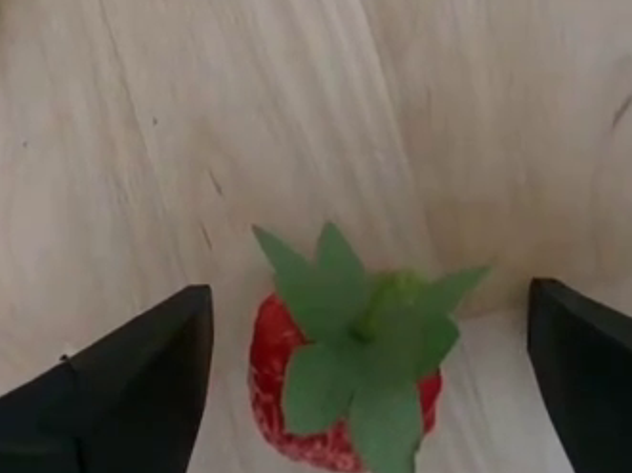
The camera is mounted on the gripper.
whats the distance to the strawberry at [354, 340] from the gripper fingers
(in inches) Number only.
0.5
